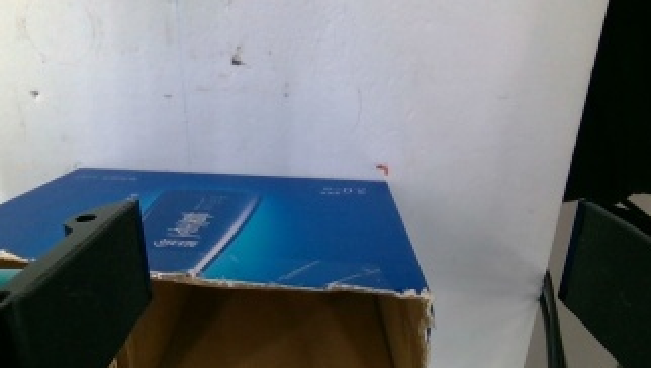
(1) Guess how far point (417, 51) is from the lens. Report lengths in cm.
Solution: It's about 32.2cm away.
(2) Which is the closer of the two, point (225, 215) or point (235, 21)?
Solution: Point (225, 215) is nearer the lens.
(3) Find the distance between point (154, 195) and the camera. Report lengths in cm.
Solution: Maybe 29.1cm.
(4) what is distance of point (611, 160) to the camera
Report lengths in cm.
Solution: The camera is 42.7cm from point (611, 160).
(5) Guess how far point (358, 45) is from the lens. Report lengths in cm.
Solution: 32.0cm, roughly.
